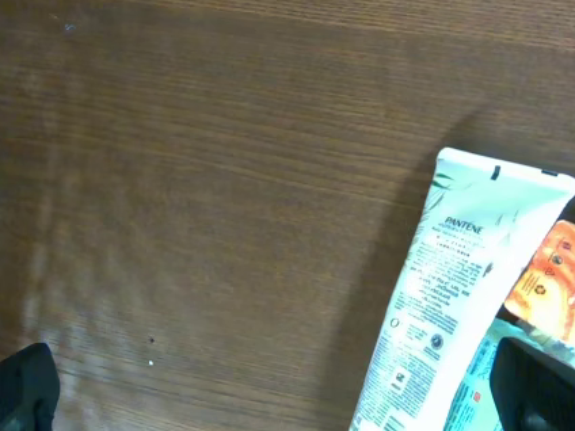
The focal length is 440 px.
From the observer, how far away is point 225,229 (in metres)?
0.296

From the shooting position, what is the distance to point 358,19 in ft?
0.907

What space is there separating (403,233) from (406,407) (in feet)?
0.331

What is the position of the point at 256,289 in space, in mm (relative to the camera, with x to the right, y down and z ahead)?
(-21, 49, 295)

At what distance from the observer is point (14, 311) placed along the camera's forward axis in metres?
0.324

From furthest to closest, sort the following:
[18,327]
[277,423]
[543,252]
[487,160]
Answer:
1. [18,327]
2. [277,423]
3. [487,160]
4. [543,252]

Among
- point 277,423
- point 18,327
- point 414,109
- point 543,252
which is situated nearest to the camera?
point 543,252

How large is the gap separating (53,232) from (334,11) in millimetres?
249

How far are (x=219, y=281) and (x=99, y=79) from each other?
0.542 ft

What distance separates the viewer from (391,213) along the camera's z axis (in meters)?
0.279

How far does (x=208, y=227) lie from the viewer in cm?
29.8

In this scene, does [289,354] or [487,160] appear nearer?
[487,160]

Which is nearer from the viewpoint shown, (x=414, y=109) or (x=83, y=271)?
(x=414, y=109)

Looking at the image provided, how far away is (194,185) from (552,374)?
0.825 ft

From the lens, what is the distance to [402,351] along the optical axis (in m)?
0.246

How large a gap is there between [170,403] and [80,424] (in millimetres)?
74

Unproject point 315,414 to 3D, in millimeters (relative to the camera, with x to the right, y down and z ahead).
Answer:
(18, 132, 293)

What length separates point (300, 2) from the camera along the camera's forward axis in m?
0.282

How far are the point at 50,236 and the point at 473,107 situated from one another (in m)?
0.301

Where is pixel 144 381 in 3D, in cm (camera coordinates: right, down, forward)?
(-10.2, 11.8, 31.1)

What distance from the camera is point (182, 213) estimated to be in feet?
0.986

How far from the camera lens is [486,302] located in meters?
0.221

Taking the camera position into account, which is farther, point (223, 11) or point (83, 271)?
point (83, 271)
